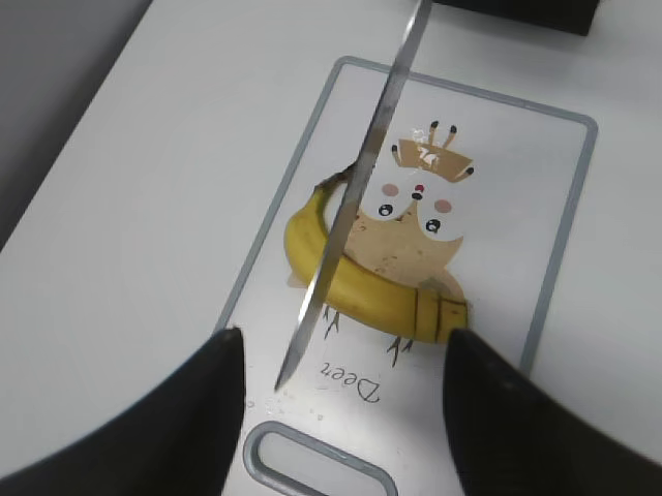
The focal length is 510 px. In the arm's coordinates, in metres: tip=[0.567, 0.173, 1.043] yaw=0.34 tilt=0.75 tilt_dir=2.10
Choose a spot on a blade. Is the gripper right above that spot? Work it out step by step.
Blade: at (357, 197)
Where the gripper would land: (399, 410)
Error right in the picture ~ -0.028 m
Error up in the picture ~ 0.161 m
Picture right, in the arm's axes = (cos(yaw), sin(yaw)) = (cos(0.34), sin(0.34)) = (0.943, 0.333)
Picture up, in the arm's axes = (-sin(yaw), cos(yaw)) = (-0.333, 0.943)
Move = error right * picture right + error up * picture up = -0.028 * (0.943, 0.333) + 0.161 * (-0.333, 0.943) = (-0.080, 0.142) m
Goal = tip + move = (0.567, 0.173) + (-0.080, 0.142) = (0.487, 0.315) m
Length of the move = sqrt((-0.080)**2 + 0.142**2) = 0.163 m
Lined up (within 0.02 m)? 0.163 >= 0.02, so no
